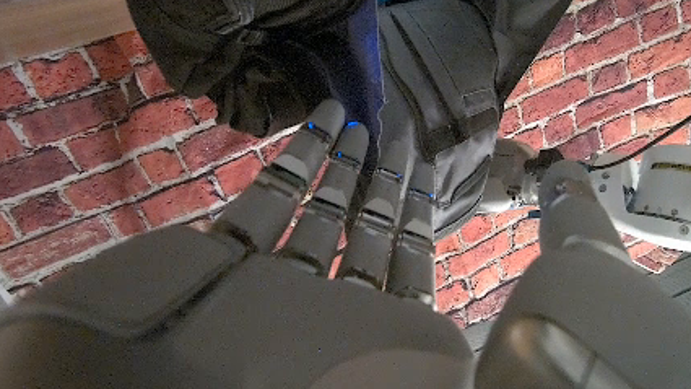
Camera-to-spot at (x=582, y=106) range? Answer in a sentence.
Looking through the camera, the spot at (x=582, y=106) is about 81 cm away.
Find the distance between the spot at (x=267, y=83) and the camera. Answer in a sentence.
Measured from the camera, the spot at (x=267, y=83) is 31 cm away.
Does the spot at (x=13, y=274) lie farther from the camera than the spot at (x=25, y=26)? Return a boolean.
True
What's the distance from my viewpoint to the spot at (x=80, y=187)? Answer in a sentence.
From the viewpoint of this photo, the spot at (x=80, y=187) is 81 cm away.
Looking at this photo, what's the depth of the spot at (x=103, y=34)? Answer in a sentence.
The spot at (x=103, y=34) is at a depth of 68 cm.
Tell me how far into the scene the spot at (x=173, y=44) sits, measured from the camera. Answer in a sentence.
In this image, the depth of the spot at (x=173, y=44) is roughly 27 cm.
